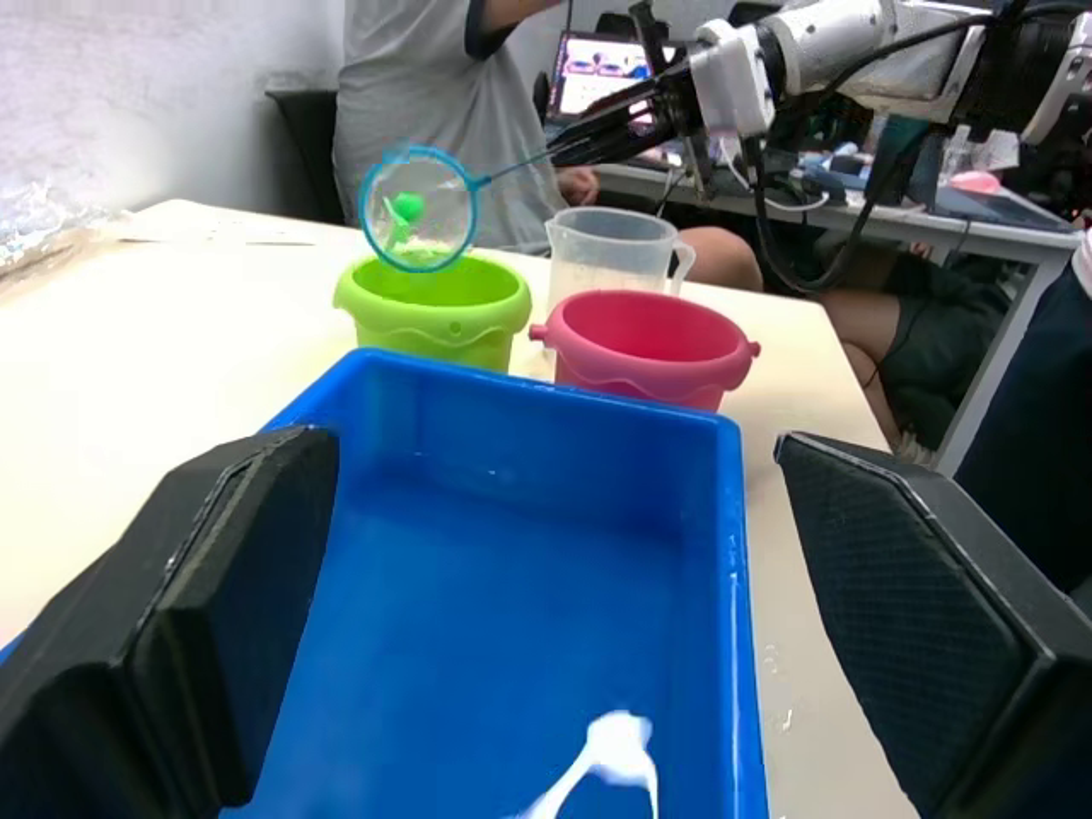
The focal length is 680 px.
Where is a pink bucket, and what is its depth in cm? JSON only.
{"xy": [601, 325], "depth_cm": 41.9}
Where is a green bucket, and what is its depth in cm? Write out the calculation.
Location: (461, 314)
Endpoints: (338, 285), (525, 321)
Apparent span = sqrt((525 - 338)^2 + (321 - 285)^2) = 190 px
Physical span ≈ 10.9 cm
Depth = focal length * physical span / apparent span = 680 * 10.9 / 190 = 39.0 cm
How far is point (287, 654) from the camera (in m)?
0.075
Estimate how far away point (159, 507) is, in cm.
6.5
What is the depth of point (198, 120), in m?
0.834
